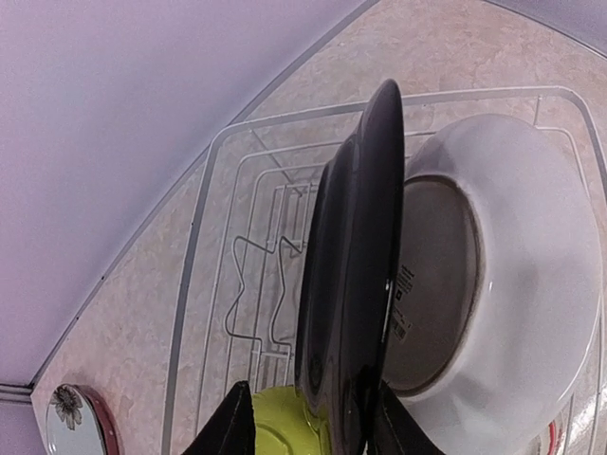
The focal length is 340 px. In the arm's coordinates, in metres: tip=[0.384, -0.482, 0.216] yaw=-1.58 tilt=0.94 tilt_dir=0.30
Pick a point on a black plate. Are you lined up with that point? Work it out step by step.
Black plate: pixel (355, 232)
Going straight down, the gripper lands at: (397, 373)
Error right in the image ≈ 0.021 m (as if seen from straight overhead; perspective puts the point's pixel left of the landing spot)
Error up in the image ≈ 0.043 m
Image right, in the arm's axes = (cos(yaw), sin(yaw)) = (cos(-1.58), sin(-1.58)) = (-0.009, -1.000)
Image up, in the arm's axes = (-sin(yaw), cos(yaw)) = (1.000, -0.009)
Move = error right × image right + error up × image up = 0.021 × (-0.009, -1.000) + 0.043 × (1.000, -0.009) = (0.043, -0.021) m
Goal = tip + move = (0.384, -0.482) + (0.043, -0.021) = (0.427, -0.503) m
Length of the move = √(0.043² + (-0.021)²) = 0.048 m
Lined up (within 0.02 m)? 0.048 ≥ 0.02, so no
